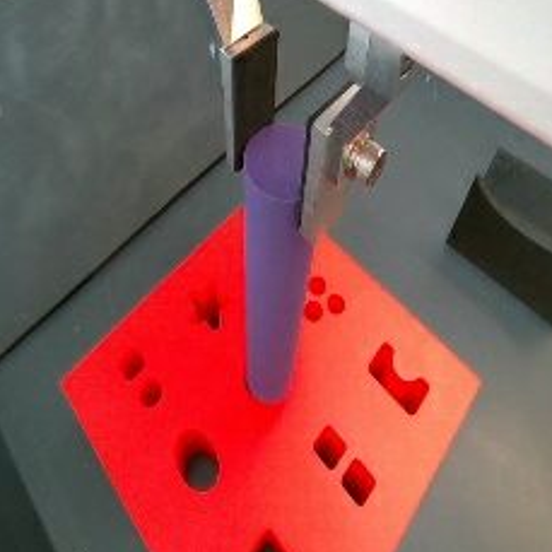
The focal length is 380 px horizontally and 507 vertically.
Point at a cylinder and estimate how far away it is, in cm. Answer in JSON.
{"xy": [278, 261], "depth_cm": 17.1}
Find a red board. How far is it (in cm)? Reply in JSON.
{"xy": [336, 471], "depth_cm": 25.6}
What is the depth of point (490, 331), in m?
0.359
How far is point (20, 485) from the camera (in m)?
0.295
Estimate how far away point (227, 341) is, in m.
0.302
